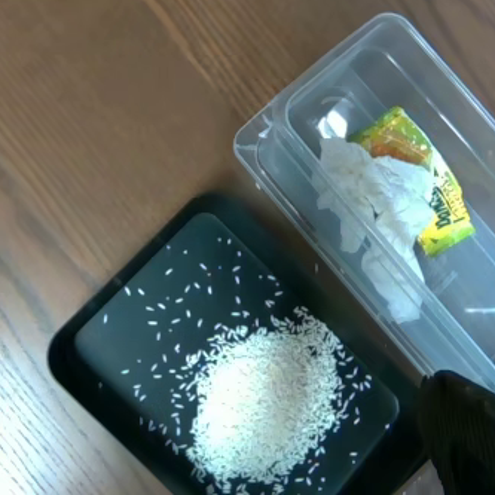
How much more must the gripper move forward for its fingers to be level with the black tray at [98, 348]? ~23.7 cm
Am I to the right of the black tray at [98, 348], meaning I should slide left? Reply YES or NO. YES
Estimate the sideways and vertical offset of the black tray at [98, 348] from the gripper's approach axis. left: 8.3 cm; down: 18.7 cm
